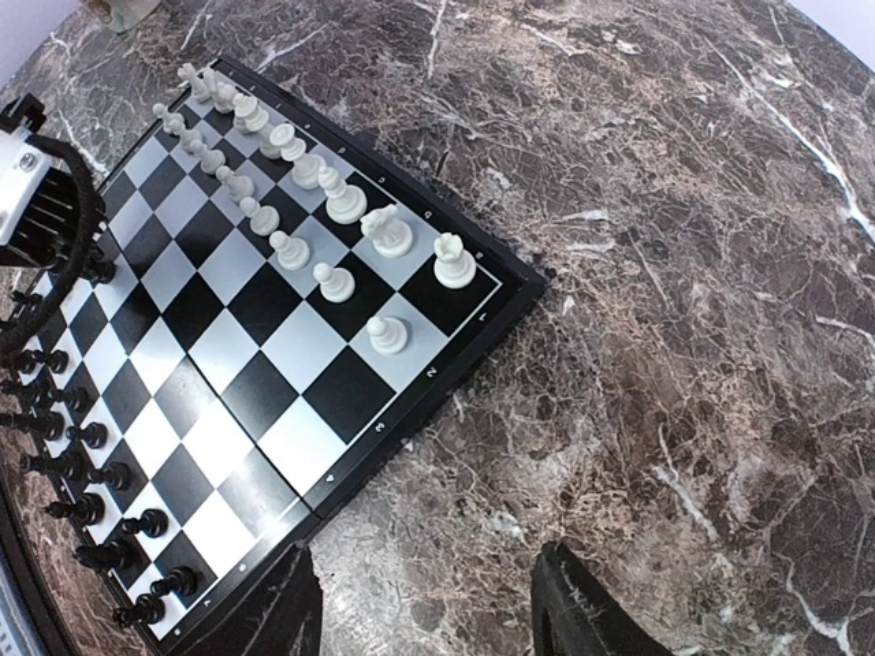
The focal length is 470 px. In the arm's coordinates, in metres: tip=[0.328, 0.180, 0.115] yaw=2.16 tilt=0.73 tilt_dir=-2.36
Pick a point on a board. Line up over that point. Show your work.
Board: at (250, 406)
Going straight down, the gripper lands at: (467, 510)
Gap right in the image ≈ -0.098 m
Gap up in the image ≈ 0.045 m
Image right, in the arm's axes = (cos(yaw), sin(yaw)) = (cos(2.16), sin(2.16)) = (-0.556, 0.831)
Image up, in the arm's axes = (-sin(yaw), cos(yaw)) = (-0.831, -0.556)
Move = gap right · image right + gap up · image up = -0.098 · (-0.556, 0.831) + 0.045 · (-0.831, -0.556) = (0.017, -0.106) m
New position = tip + move = (0.328, 0.180) + (0.017, -0.106) = (0.345, 0.074) m
Length of the move = √(0.017² + (-0.106)²) = 0.107 m
Lined up already (within 0.02 m)? 0.107 ≥ 0.02, so no
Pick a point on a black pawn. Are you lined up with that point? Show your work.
Black pawn: at (151, 525)
Going straight down, the gripper lands at: (467, 510)
Gap right in the image ≈ -0.158 m
Gap up in the image ≈ -0.019 m
Image right, in the arm's axes = (cos(yaw), sin(yaw)) = (cos(2.16), sin(2.16)) = (-0.556, 0.831)
Image up, in the arm's axes = (-sin(yaw), cos(yaw)) = (-0.831, -0.556)
Move = gap right · image right + gap up · image up = -0.158 · (-0.556, 0.831) + (-0.019) · (-0.831, -0.556) = (0.104, -0.121) m
New position = tip + move = (0.328, 0.180) + (0.104, -0.121) = (0.432, 0.059) m
Length of the move = √(0.104² + (-0.121)²) = 0.160 m
Lined up (within 0.02 m)? 0.160 ≥ 0.02, so no
